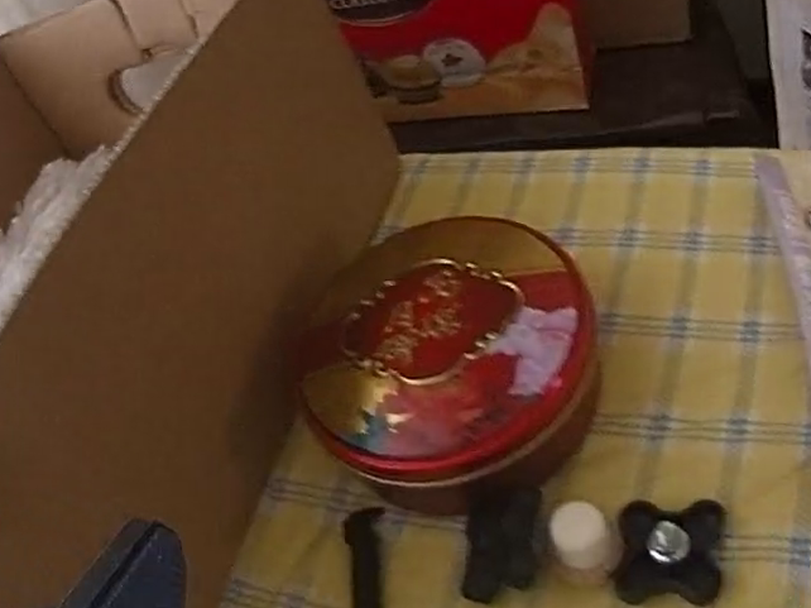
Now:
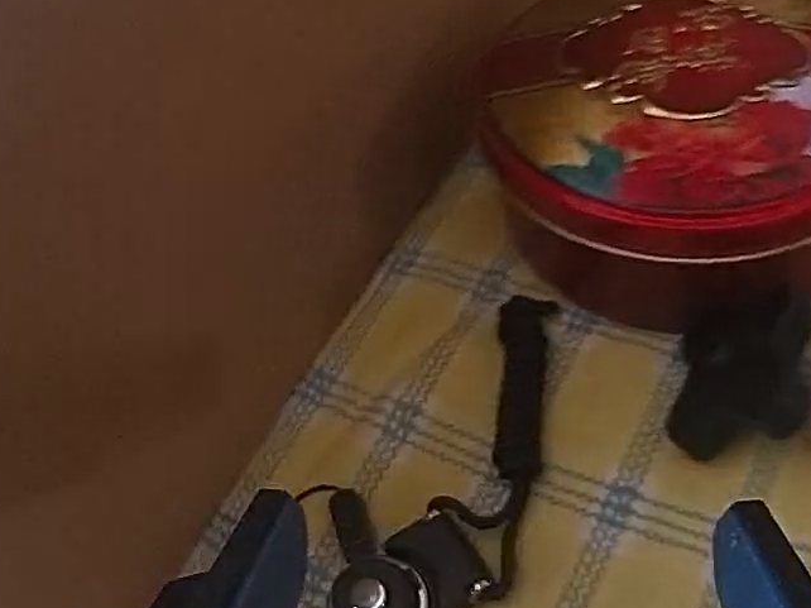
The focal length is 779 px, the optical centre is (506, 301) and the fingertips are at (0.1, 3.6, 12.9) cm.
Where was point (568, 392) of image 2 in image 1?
[396, 570]
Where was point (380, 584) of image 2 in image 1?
out of view
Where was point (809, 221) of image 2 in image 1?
[521, 438]
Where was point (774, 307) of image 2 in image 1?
[505, 503]
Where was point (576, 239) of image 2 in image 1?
[370, 477]
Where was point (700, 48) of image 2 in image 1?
[436, 316]
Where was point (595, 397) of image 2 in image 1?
[415, 571]
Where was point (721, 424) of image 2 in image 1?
[486, 586]
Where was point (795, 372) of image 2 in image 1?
[528, 543]
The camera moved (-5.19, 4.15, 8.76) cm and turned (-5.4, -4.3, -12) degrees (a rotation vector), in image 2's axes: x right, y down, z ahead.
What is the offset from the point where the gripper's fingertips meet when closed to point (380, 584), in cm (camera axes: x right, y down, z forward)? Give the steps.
In image 1: out of view, so can't triangulate
Estimated depth ≈ 16.2 cm
Right of the camera ≈ -2.8 cm
Down from the camera ≈ 6.2 cm
Offset = (right, down, depth) − fingertips = (-2.8, 6.2, 16.2) − (0.1, 3.6, 12.9) = (-2.9, 2.6, 3.3) cm
Between the fingers? no
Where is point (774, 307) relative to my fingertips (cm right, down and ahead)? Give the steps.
In image 1: (505, 503)
Lens distortion: small
With the camera's turn undone = (505, 503) rotated by (5.4, 4.3, 12) degrees = (529, 428)
Parallax in x = 529 − 774 = -245 px
Pixels from centre = 529 − 506 = 23 px
Depth = (focal length × move right − pixels from centre × move ahead) ÷ parallax = (779 × (-5.19) − 23 × 8.76) ÷ (-245) = (-4043.01 − 201.48) ÷ (-245) = -4244.49 ÷ (-245) = 17.3 cm
Right of the camera ≈ 6.2 cm
Down from the camera ≈ 0.1 cm
Offset = (right, down, depth) − fingertips = (6.2, 0.1, 17.3) − (0.1, 3.6, 12.9) = (6.1, -3.5, 4.4) cm
Between the fingers? no
